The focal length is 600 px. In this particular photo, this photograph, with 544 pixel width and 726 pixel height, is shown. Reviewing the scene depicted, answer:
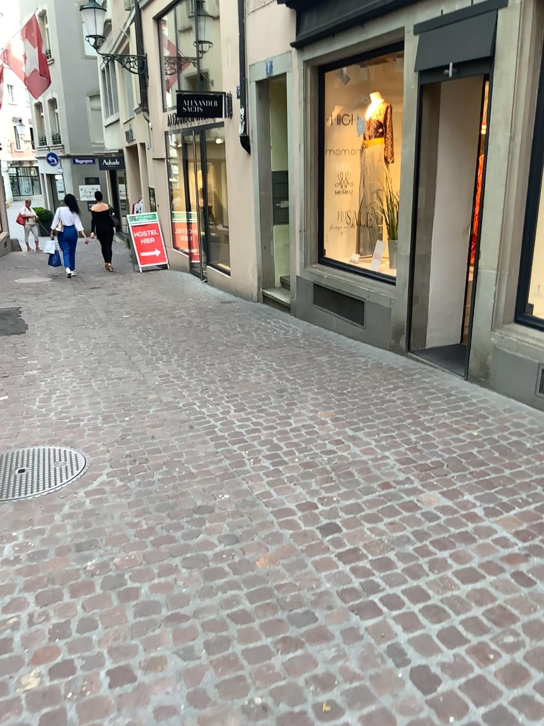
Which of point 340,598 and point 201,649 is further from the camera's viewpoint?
point 340,598

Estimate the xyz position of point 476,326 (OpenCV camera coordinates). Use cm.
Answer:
(147, -21, 433)

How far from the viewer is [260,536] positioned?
266 centimetres

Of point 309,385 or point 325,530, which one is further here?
point 309,385

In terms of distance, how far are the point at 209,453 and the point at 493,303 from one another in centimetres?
223

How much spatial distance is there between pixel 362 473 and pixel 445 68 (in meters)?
2.93

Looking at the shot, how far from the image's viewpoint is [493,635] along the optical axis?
6.57 ft

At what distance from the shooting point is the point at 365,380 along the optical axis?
15.4ft

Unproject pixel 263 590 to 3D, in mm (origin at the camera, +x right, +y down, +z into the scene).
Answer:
(-28, 891, 2291)

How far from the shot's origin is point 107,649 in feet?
6.59

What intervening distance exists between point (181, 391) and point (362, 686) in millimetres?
3074

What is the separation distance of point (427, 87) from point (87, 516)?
151 inches

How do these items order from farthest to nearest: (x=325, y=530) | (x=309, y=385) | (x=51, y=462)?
(x=309, y=385), (x=51, y=462), (x=325, y=530)

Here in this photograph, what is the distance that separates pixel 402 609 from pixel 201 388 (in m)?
2.82

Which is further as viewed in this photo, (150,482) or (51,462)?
(51,462)

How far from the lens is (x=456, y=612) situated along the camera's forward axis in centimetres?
211

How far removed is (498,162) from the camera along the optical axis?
154 inches

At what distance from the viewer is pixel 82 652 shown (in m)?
2.00

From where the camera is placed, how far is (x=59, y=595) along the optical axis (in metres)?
2.29

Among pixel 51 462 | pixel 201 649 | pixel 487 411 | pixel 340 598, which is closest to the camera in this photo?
pixel 201 649

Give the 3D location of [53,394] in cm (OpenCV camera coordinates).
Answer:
(-167, 30, 465)

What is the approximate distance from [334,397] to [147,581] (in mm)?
2300

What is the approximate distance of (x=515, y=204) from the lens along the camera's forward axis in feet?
12.8
